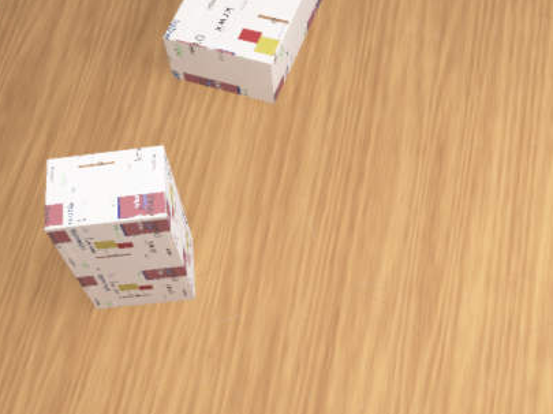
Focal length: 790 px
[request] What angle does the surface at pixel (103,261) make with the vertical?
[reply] approximately 0°
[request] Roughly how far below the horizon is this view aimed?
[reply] approximately 60°
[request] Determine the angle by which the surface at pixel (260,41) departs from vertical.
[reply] approximately 90°
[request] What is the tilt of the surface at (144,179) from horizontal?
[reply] approximately 0°
